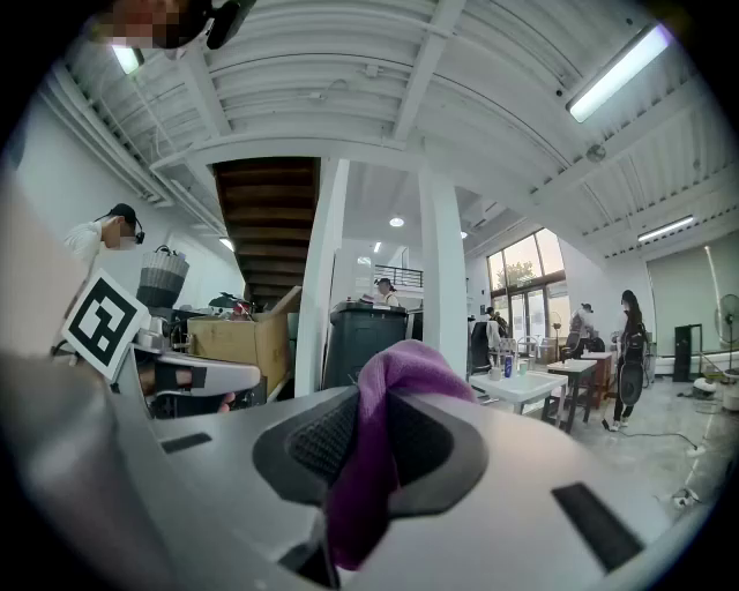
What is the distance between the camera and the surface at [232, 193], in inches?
61.6 in
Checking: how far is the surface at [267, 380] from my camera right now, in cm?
84.0 cm
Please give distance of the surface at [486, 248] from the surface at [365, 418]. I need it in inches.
300.5 in
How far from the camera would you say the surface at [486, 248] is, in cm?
594.4 cm
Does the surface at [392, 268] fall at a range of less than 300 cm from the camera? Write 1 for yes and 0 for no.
0
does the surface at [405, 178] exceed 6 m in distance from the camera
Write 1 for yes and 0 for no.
0
